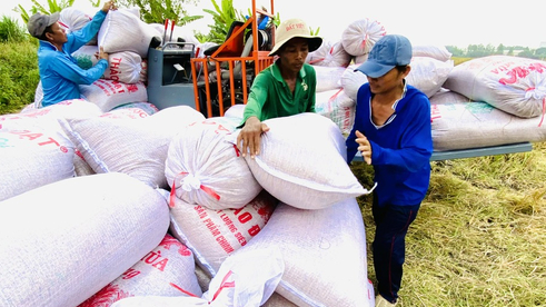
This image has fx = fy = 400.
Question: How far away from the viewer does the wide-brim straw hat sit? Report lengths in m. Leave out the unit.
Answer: 2.36

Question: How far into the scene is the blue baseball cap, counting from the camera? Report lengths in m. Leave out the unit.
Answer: 2.12

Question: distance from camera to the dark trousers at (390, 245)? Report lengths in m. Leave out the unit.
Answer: 2.46

